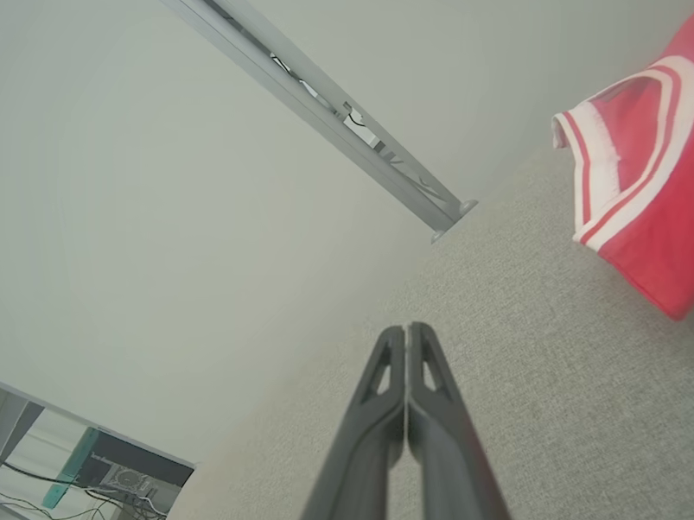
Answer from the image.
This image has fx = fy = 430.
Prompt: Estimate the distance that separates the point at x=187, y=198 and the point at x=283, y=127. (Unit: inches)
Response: 7.9in

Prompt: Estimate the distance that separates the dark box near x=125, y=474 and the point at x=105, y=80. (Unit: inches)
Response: 52.5in

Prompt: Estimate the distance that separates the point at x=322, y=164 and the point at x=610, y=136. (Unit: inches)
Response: 20.3in

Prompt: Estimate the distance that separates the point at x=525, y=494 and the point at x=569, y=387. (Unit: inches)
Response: 2.0in

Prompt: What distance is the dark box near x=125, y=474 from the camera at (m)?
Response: 1.458m

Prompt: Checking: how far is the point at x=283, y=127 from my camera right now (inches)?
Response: 26.0in

